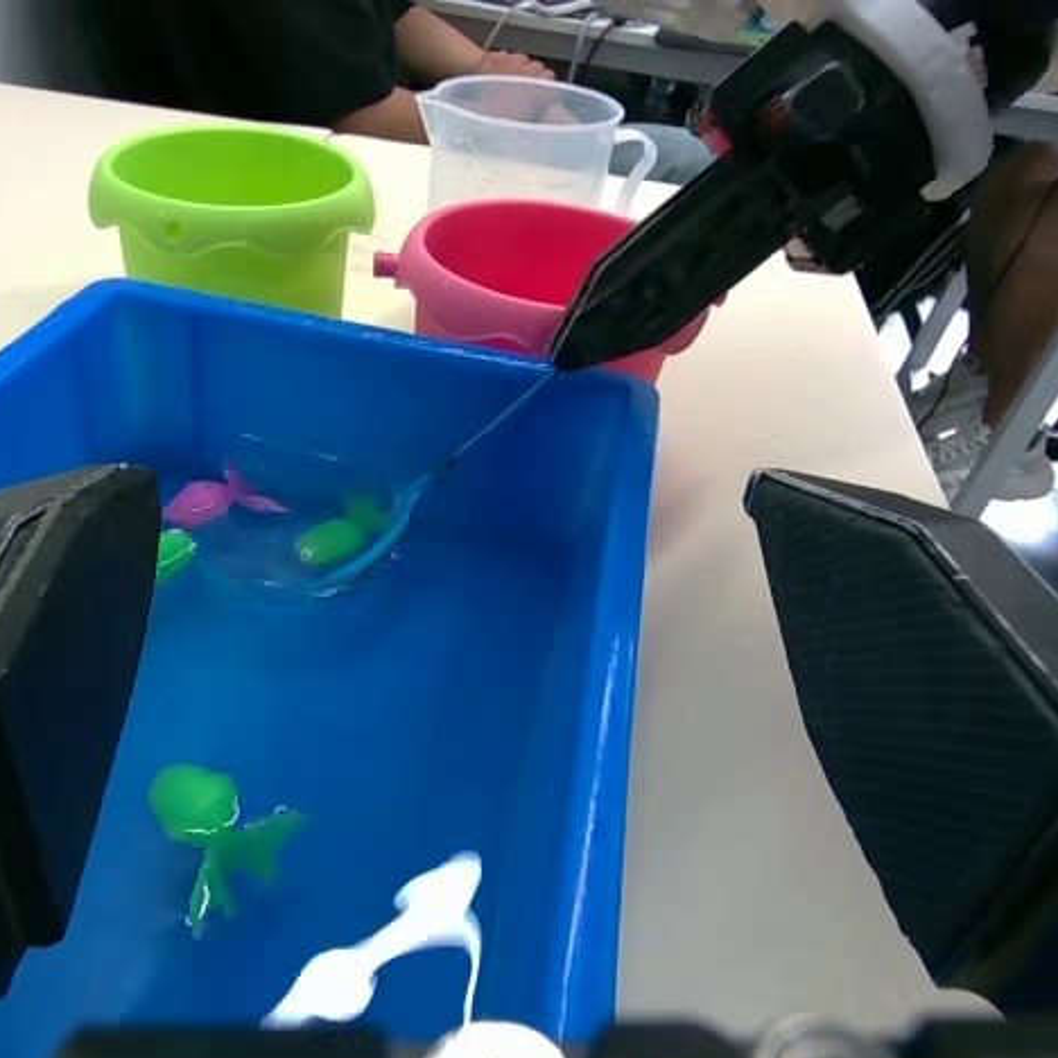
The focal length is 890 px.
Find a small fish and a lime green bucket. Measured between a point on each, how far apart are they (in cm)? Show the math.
Small fish: at (200, 503), depth ≈ 31.9 cm
Lime green bucket: at (224, 209), depth ≈ 31.8 cm
Gap across the image ≈ 10.6 cm
Depth gap = 31.9 - 31.8 = 0.1 cm
Distance = √(gap across the image² + depth gap²) = √(10.6² + 0.1²) = 10.6 cm
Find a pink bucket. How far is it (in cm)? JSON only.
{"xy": [462, 254], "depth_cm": 35.9}
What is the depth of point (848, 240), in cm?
23.5
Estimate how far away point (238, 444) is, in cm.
32.0
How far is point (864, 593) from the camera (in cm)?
7.8
